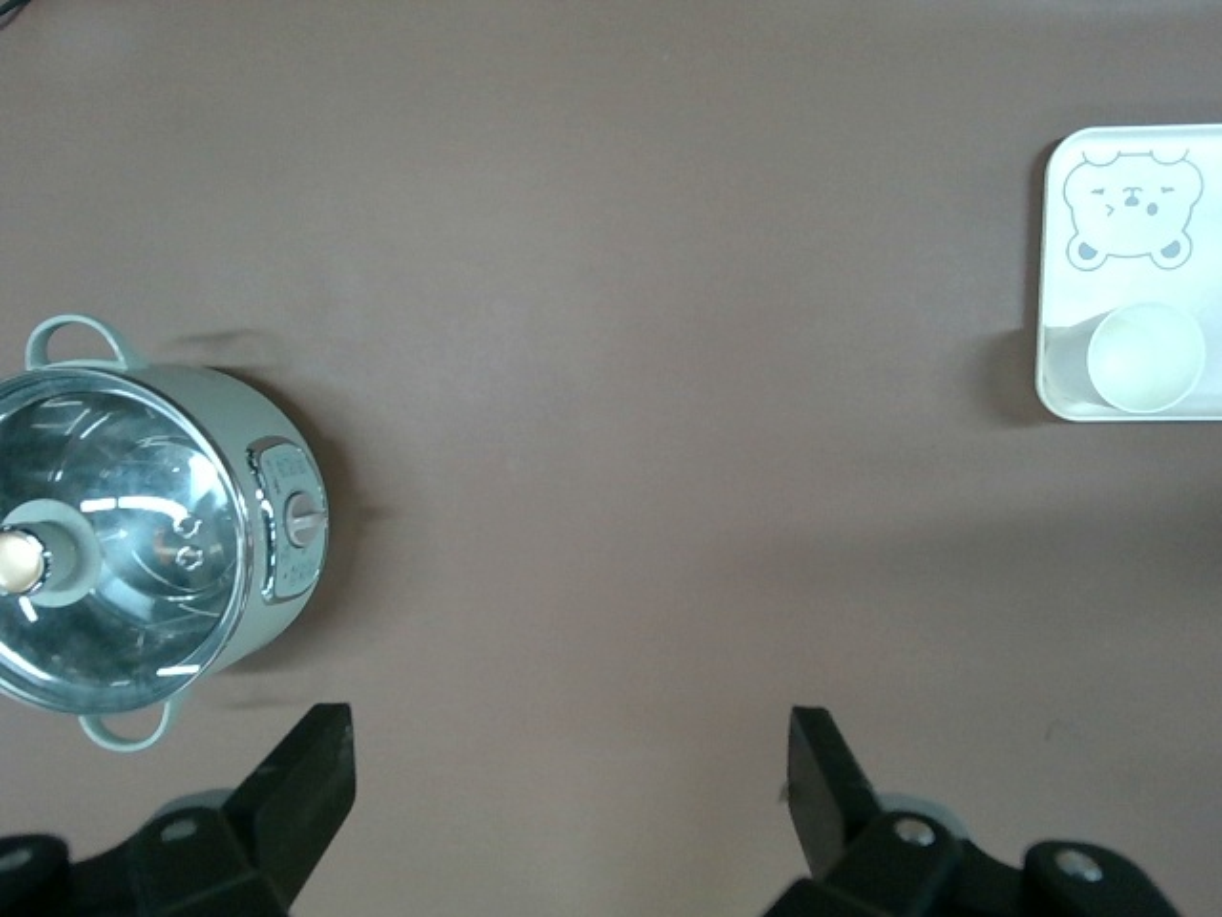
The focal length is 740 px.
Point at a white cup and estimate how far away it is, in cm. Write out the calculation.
Location: (1135, 362)
Opposite edges: (1125, 306), (1125, 411)
Size in the image = 411 - 306 = 105 px
Real size ≈ 7.2 cm
Depth = focal length × real size / size in the image = 740 × 7.2 / 105 = 50.7 cm
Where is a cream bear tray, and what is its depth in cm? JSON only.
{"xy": [1131, 281], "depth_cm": 57.0}
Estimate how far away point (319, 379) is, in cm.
61.8
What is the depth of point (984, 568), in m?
0.60
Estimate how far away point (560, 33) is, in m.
0.58
